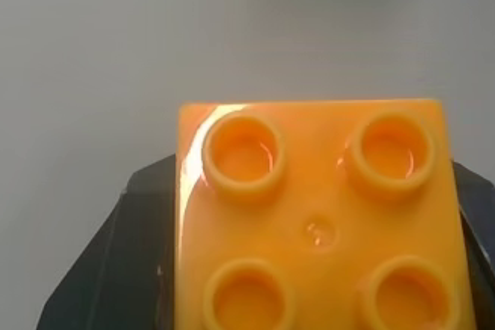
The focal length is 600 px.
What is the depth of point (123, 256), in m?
0.070
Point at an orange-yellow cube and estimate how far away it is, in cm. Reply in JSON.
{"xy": [323, 276], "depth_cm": 6.8}
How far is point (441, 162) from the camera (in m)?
0.073
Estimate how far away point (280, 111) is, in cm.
7.5
